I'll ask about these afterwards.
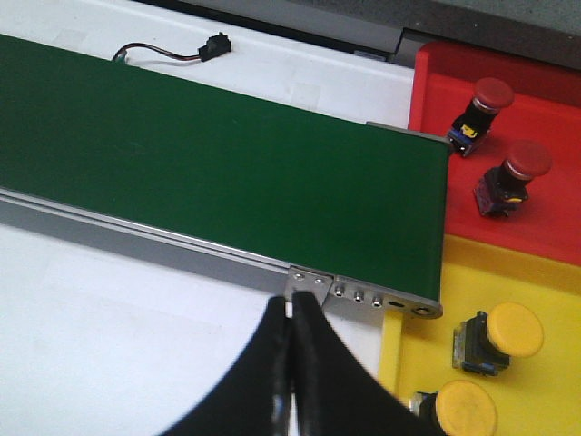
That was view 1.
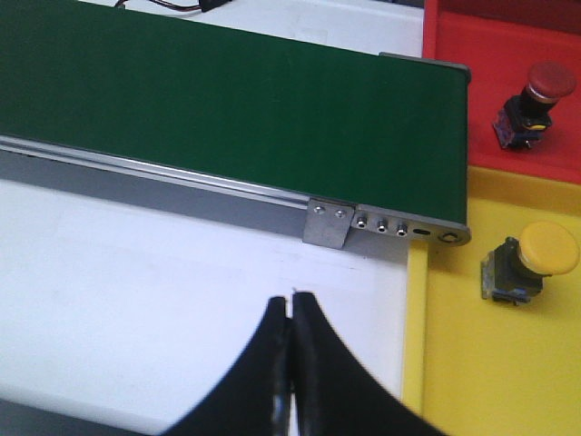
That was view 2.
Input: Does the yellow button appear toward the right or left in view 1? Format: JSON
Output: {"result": "right"}
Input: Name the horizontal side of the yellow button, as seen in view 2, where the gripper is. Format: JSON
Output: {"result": "left"}
